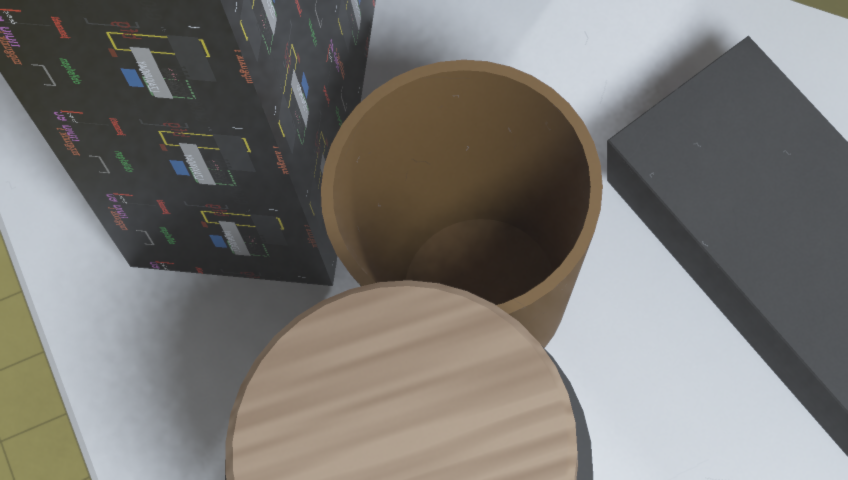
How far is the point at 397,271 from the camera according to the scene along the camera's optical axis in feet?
1.863

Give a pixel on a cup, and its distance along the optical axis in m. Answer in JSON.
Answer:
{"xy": [467, 188], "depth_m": 0.565}

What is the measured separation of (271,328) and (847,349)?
0.537 feet

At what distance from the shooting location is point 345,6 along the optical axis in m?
0.560

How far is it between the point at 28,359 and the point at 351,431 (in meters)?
1.067

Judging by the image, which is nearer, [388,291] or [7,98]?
[388,291]

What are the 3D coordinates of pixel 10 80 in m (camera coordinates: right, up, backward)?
(-0.096, 0.037, -0.466)

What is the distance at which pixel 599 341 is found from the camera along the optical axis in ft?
1.871

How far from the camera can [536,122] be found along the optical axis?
0.521 metres

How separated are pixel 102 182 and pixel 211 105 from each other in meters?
0.070

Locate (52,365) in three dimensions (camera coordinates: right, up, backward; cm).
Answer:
(-10.8, -3.6, -58.3)

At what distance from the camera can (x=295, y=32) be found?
49.2cm

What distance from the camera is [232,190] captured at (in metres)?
0.517

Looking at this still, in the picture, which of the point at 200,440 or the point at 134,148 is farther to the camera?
the point at 200,440

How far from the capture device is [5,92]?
613 millimetres

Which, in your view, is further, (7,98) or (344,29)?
(7,98)

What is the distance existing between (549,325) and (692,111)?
74 millimetres

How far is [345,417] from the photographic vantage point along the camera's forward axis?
43.6 centimetres
